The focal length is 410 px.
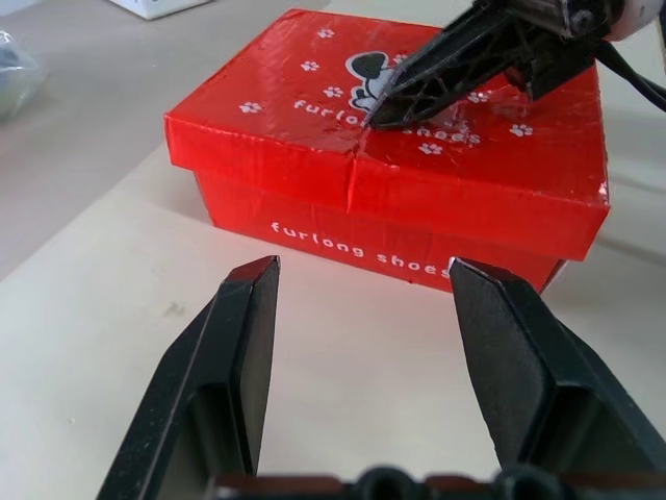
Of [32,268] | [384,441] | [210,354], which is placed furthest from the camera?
[32,268]

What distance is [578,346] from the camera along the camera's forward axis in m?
0.065

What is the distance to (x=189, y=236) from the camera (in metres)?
0.233

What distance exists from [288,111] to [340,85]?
0.119 feet

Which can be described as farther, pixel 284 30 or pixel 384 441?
pixel 284 30

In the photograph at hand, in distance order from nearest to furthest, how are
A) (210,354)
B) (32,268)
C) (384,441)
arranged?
(210,354) < (384,441) < (32,268)

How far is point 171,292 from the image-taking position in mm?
207

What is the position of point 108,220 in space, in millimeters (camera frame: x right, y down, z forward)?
(-136, -19, 243)

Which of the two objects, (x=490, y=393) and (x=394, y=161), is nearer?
(x=490, y=393)

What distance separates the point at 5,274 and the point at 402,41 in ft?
0.861

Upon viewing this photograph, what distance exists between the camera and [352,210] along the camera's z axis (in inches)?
7.36

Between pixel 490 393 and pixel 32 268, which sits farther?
pixel 32 268

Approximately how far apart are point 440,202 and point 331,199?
4.9 centimetres

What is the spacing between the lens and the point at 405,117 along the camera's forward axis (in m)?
0.182

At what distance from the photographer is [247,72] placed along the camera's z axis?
0.225 meters

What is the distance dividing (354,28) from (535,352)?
254 millimetres

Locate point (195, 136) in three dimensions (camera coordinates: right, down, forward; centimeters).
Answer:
(-6.6, -5.4, 19.3)

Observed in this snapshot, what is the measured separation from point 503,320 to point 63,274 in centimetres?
22.8

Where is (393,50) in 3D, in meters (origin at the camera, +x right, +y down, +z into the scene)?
(0.035, -0.118, 0.239)

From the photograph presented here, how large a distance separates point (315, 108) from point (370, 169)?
50 millimetres

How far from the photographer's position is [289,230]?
217mm

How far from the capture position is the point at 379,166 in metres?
0.171

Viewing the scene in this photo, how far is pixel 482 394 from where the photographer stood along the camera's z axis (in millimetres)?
80
